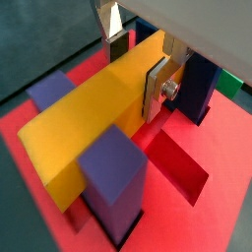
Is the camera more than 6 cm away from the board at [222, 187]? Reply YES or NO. YES
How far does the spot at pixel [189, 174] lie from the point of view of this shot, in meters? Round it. About 0.18 m
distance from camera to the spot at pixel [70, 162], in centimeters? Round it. About 9 cm
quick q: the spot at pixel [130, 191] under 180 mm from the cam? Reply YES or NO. YES
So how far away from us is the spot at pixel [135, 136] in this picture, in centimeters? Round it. About 19 cm
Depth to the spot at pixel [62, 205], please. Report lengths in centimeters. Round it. About 10 cm
